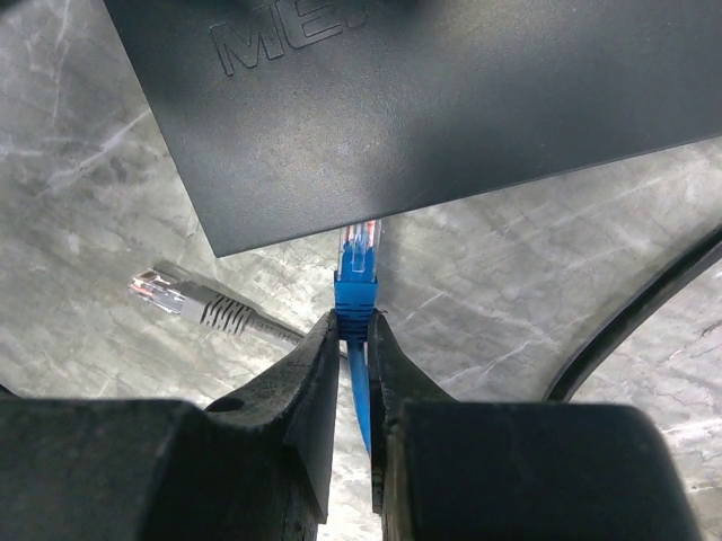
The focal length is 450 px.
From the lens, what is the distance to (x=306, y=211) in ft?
0.397

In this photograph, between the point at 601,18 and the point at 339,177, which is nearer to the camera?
the point at 601,18

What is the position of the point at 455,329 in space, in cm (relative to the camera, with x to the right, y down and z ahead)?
(2.9, 2.1, 15.2)

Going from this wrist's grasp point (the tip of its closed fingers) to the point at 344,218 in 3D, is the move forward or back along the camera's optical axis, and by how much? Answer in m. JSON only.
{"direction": "back", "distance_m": 0.029}

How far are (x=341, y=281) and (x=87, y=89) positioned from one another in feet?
0.347

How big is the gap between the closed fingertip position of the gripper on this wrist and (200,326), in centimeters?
6.7

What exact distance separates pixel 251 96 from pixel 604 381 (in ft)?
0.464

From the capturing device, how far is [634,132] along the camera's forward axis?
0.326ft

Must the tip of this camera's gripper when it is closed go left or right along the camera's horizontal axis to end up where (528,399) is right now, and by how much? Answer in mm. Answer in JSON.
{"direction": "right", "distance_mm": 62}

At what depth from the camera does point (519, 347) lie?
15.0 centimetres

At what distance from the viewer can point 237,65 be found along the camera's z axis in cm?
10.9

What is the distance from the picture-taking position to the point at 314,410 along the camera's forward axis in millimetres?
69

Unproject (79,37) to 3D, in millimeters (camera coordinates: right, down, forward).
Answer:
(-91, -73, 138)

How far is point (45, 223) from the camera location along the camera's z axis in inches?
6.70

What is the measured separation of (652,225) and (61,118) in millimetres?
193

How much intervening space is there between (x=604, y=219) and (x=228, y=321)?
0.134 metres

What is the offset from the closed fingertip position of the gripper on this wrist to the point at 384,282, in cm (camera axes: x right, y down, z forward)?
(1.0, -1.4, 0.1)

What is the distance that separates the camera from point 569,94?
99 millimetres

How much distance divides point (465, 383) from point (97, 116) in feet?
0.515

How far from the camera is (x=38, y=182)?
0.535ft

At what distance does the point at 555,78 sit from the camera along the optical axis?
98 mm

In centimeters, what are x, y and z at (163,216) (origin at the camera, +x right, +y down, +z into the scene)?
(-7.4, -1.8, 15.8)

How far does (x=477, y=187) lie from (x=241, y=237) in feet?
0.219

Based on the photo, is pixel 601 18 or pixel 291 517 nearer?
pixel 291 517

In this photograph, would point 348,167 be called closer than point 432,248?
Yes

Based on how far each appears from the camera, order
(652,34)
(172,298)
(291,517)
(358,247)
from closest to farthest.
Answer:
(291,517) → (652,34) → (358,247) → (172,298)

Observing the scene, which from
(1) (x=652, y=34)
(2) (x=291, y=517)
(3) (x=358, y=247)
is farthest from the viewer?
(3) (x=358, y=247)
